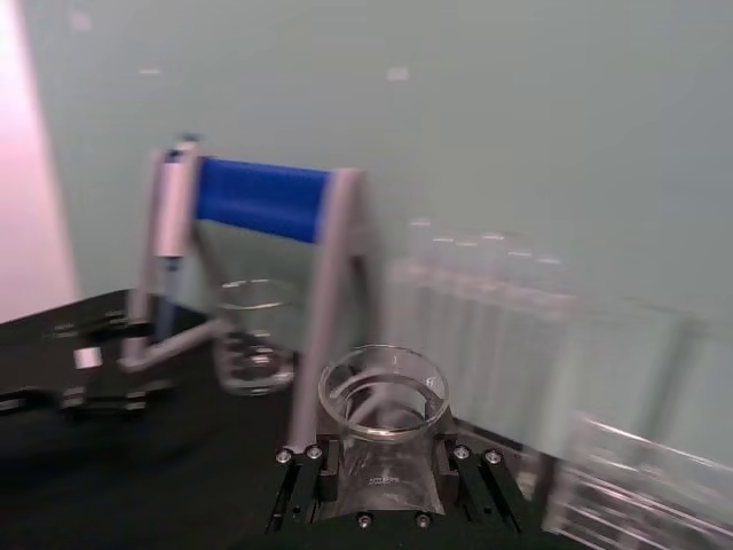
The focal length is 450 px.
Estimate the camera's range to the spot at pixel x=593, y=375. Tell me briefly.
From the viewpoint of this photo, the spot at pixel x=593, y=375 is 408 millimeters away.

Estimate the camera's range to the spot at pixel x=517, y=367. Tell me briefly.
From the viewpoint of this photo, the spot at pixel x=517, y=367 is 443 millimeters away.

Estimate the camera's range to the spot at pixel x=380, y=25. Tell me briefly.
From the viewpoint of this photo, the spot at pixel x=380, y=25 is 435 millimeters away.

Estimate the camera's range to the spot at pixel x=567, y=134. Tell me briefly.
From the viewpoint of this photo, the spot at pixel x=567, y=134 is 368 millimeters away.

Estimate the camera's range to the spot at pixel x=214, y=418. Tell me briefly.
From the viewpoint of this photo, the spot at pixel x=214, y=418 is 486 millimeters away.

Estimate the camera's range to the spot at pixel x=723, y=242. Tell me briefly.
From the viewpoint of this photo, the spot at pixel x=723, y=242 is 329 millimeters away.

